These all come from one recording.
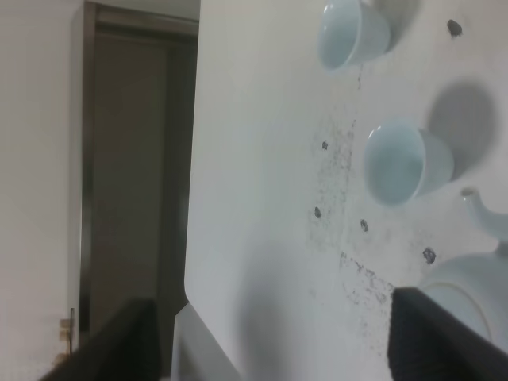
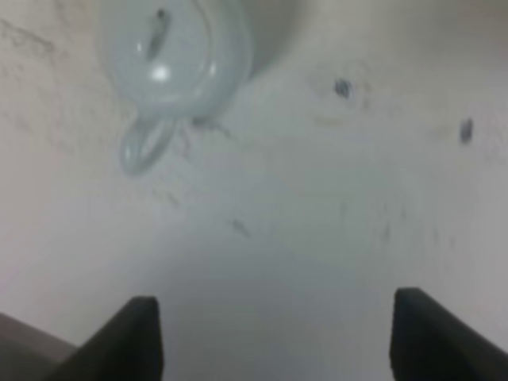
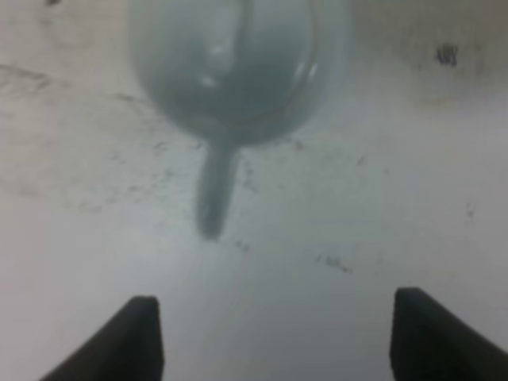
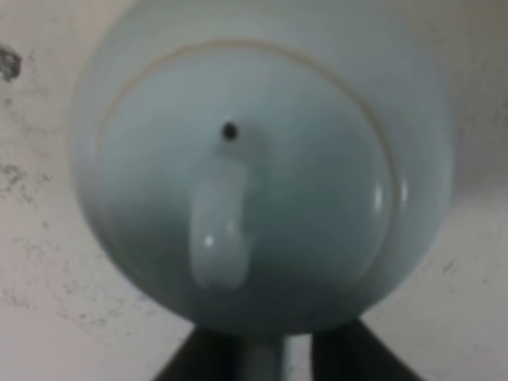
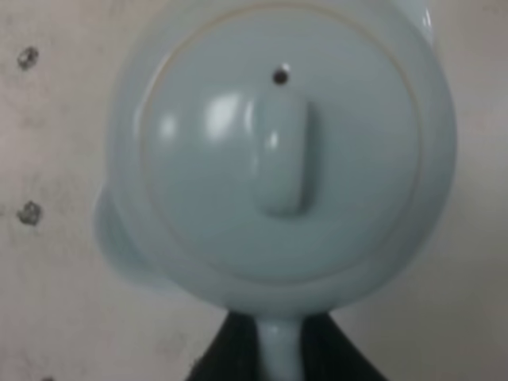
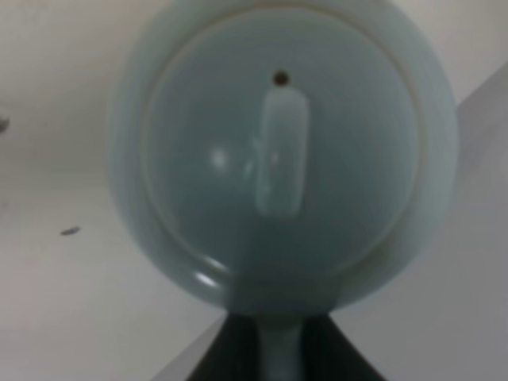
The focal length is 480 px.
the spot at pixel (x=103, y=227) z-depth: 299 mm
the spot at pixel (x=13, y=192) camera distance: 247 mm
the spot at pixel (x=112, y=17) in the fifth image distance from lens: 225 mm
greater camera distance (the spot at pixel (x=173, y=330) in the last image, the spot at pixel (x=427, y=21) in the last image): the spot at pixel (x=173, y=330) in the last image
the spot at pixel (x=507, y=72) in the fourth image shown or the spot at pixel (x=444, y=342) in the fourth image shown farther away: the spot at pixel (x=444, y=342) in the fourth image shown
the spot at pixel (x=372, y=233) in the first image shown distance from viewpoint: 375 mm
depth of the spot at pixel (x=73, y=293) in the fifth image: 225 mm
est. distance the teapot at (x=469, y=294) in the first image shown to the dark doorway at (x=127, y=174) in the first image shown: 1287 mm
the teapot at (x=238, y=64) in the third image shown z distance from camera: 196 mm
